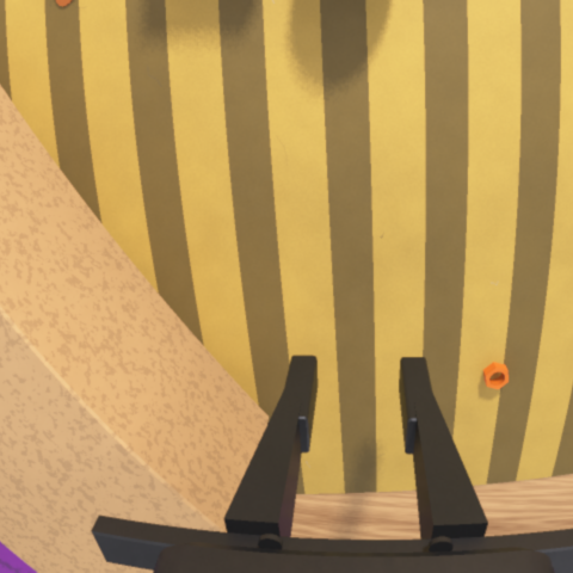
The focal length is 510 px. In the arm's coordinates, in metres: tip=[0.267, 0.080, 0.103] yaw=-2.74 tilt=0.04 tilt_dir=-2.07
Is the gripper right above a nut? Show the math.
Nut: pixel (497, 381)
Going straight down, the gripper lands at: (356, 326)
Offset right in the image ≈ 0.060 m
Offset up in the image ≈ -0.025 m
Image right, in the arm's axes = (cos(yaw), sin(yaw)) = (cos(-2.74), sin(-2.74)) = (-0.920, -0.391)
Image up, in the arm's axes = (-sin(yaw), cos(yaw)) = (0.391, -0.920)
Move = offset right × image right + offset up × image up = 0.060 × (-0.920, -0.391) + (-0.025) × (0.391, -0.920) = (-0.065, 0.000) m
New position = tip + move = (0.267, 0.080) + (-0.065, 0.000) = (0.202, 0.080) m
Distance to move = √((-0.065)² + 0.000²) = 0.065 m
Lined up (within 0.02 m)? 0.065 ≥ 0.02, so no
